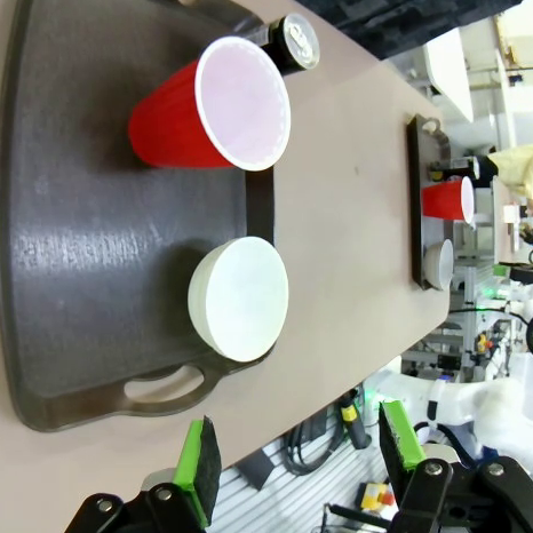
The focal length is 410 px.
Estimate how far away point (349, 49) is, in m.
0.652
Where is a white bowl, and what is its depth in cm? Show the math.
Position in the image: (239, 299)
Endpoints: (238, 238), (238, 362)
Apparent size = 362 - 238 = 124 px
Physical size ≈ 11.2 cm
Distance from the camera = focal length × physical size / apparent size = 410 × 11.2 / 124 = 37.0 cm
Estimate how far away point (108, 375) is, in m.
0.339
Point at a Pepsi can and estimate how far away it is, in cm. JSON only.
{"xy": [293, 44], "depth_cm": 40.5}
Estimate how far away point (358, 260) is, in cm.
68.3
